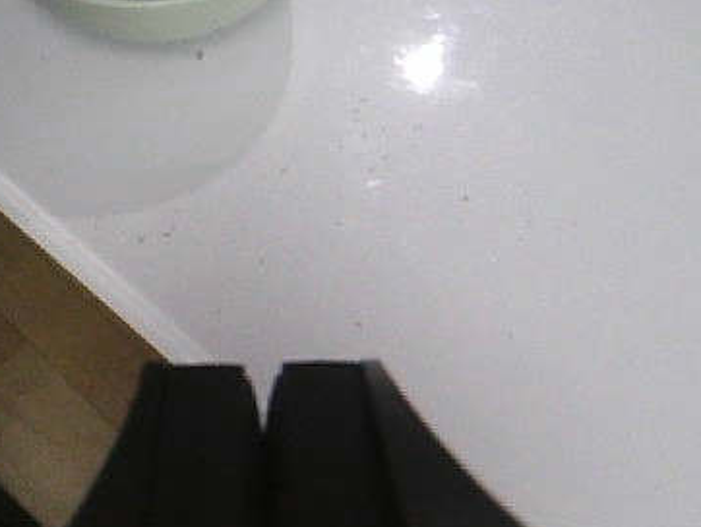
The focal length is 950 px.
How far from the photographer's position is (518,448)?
0.318 meters

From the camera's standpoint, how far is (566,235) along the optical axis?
1.135ft

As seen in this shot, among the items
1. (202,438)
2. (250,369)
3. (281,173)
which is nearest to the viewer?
(202,438)

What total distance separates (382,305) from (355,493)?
0.236 meters

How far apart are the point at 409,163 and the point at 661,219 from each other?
8.9cm

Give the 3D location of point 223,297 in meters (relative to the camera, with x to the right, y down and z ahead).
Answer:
(-0.043, 0.012, 0.325)

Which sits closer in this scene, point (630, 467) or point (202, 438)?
point (202, 438)

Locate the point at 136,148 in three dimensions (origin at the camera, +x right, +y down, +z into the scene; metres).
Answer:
(-0.078, -0.042, 0.341)

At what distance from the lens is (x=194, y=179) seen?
1.112ft

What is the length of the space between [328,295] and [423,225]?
0.142 feet

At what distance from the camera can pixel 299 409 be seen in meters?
0.107

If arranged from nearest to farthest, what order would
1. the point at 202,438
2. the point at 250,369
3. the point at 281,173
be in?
the point at 202,438 < the point at 250,369 < the point at 281,173

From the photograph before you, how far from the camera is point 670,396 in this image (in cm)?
32.9

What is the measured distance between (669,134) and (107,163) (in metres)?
0.206

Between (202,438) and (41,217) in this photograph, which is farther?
(41,217)

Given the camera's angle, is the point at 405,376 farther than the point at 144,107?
No

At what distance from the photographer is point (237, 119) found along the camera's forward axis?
0.349m

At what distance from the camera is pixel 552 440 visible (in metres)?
0.320

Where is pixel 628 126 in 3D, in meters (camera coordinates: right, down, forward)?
(0.102, -0.051, 0.364)

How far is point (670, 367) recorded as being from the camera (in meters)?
0.333

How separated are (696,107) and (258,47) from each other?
0.165 m

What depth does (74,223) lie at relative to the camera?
32.8 centimetres

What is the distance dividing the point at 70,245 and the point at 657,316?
0.201m
